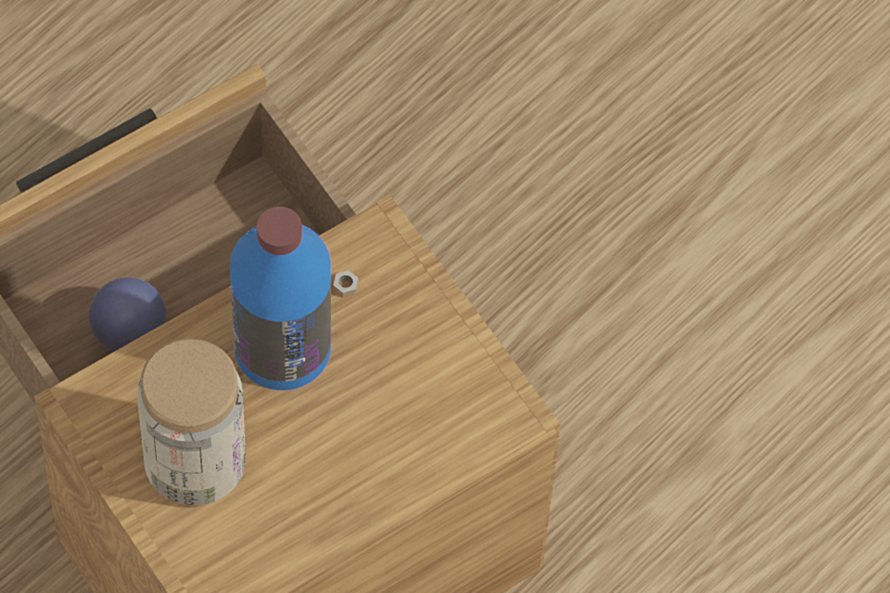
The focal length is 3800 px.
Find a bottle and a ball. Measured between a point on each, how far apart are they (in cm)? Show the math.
Bottle: at (281, 301), depth ≈ 255.3 cm
Ball: at (125, 311), depth ≈ 275.9 cm
Offset across the image ≈ 12.2 cm
Depth offset = 275.9 - 255.3 = 20.6 cm
Distance = sqrt(offset across the image^2 + depth offset^2) = sqrt(12.2^2 + 20.6^2) = 23.9 cm
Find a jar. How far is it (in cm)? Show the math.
Position in the image: (192, 422)
Edges: (141, 427), (243, 417)
Span in pixels = sqrt((243 - 141)^2 + (427 - 417)^2) = 102 px
Real span ≈ 6.9 cm
Distance from the camera = focal length * real span / span in pixels = 3800 * 6.9 / 102 = 257.1 cm
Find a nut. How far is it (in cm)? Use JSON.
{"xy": [345, 277], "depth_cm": 270.5}
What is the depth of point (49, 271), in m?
2.829
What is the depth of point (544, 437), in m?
2.656
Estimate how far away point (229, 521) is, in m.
2.621
